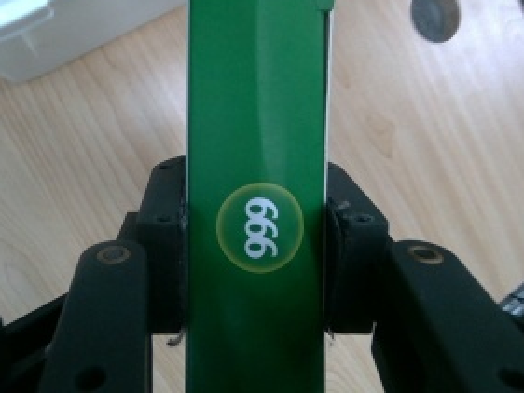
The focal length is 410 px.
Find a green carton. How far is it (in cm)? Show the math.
Location: (260, 10)
Endpoints: (190, 180), (326, 183)
Size in the image = √((326 − 190)² + (183 − 180)²) = 136 px
True size ≈ 2.8 cm
Distance from the camera = focal length × true size ÷ size in the image = 410 × 2.8 ÷ 136 = 8.4 cm
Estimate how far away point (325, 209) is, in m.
0.08
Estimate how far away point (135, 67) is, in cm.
28.4
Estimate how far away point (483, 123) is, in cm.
35.1
